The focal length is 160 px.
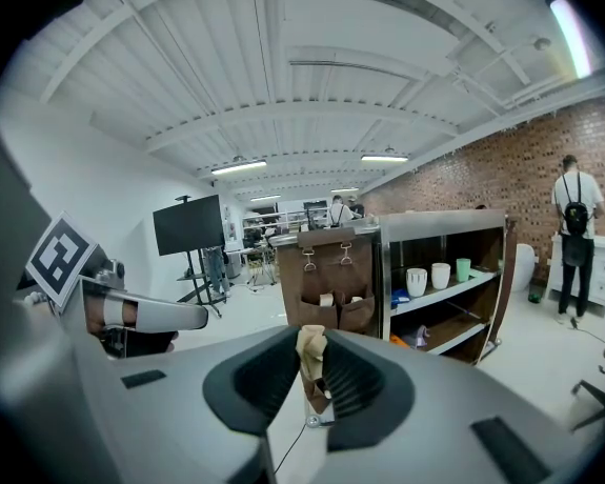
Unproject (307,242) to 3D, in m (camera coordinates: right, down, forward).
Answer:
(0.013, 0.001, 0.401)

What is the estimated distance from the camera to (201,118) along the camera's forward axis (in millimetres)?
1836

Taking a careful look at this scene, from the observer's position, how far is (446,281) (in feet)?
1.563

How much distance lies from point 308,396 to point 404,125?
3.887 meters

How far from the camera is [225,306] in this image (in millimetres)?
2401

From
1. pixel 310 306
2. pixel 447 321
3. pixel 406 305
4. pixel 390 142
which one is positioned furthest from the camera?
pixel 390 142

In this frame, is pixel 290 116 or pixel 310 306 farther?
pixel 290 116

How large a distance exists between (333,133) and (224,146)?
7.225 ft

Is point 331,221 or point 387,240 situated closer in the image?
point 387,240

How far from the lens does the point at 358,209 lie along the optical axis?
9.917 ft

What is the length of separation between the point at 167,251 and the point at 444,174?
210.76 inches

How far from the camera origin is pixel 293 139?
2.969 meters

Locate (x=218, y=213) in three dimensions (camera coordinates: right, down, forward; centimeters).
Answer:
(-120.5, -41.9, 213.1)

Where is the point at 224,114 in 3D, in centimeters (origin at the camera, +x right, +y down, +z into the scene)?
(-115.8, -187.8, 186.7)

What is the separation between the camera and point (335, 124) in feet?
8.259

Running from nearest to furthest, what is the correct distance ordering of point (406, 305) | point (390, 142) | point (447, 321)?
point (406, 305), point (447, 321), point (390, 142)

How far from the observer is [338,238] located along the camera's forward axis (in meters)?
0.403

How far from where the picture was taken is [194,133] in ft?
6.504

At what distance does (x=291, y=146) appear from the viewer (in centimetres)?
327.4

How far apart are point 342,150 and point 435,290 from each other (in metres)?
4.024

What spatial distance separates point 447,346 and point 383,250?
645mm

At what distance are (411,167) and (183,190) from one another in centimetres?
558.4
